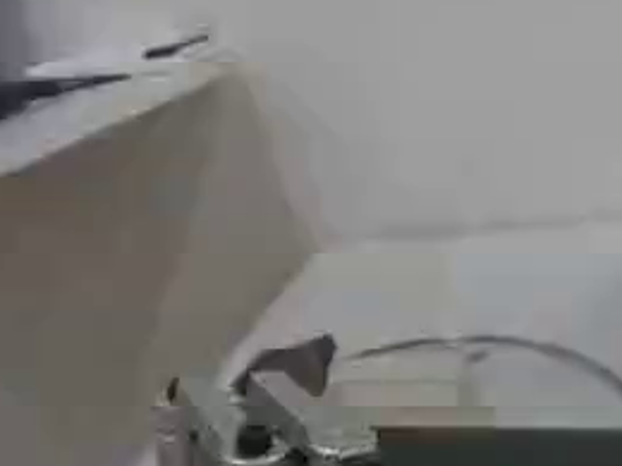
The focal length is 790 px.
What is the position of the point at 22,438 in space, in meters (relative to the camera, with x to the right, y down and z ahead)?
(-0.348, 0.252, 1.085)

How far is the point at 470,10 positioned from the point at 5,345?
0.688m

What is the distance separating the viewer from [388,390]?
0.559 metres

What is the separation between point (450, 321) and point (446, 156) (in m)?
0.224

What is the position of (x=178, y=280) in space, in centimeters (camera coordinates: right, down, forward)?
(-14.4, 5.2, 94.0)

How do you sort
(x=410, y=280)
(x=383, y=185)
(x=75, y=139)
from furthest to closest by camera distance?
1. (x=383, y=185)
2. (x=410, y=280)
3. (x=75, y=139)

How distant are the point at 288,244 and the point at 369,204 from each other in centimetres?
10.5

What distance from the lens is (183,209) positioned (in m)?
0.908

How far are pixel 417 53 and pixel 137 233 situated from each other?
379mm

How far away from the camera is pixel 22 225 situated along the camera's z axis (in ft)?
3.199

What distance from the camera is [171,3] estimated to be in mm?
844

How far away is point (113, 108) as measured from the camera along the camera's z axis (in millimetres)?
663

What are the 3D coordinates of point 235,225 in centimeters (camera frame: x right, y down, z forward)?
(-7.9, -1.0, 90.3)

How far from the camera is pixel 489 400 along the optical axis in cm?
51.8

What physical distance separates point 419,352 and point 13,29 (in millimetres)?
600

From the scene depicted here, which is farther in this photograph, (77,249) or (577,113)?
(77,249)

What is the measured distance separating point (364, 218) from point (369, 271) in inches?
3.61

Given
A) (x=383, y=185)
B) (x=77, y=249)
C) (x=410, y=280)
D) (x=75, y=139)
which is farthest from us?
(x=77, y=249)

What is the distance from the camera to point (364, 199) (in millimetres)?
850

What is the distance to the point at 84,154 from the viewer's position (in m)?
0.918

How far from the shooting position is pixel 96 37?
2.911 ft

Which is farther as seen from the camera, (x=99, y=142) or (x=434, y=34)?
(x=99, y=142)

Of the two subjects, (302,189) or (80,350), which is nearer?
(302,189)
